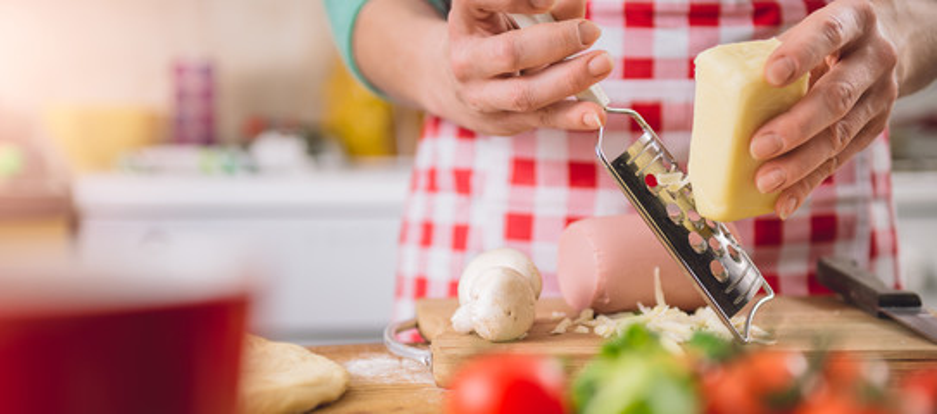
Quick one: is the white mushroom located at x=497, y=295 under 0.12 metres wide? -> yep
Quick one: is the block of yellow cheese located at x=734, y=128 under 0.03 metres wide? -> nope
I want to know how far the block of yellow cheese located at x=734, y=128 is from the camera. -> Close to 0.841 metres.
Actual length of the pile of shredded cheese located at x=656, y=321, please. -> Looks like 0.132 metres.
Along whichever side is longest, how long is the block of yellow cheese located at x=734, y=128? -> Around 0.103 metres long.
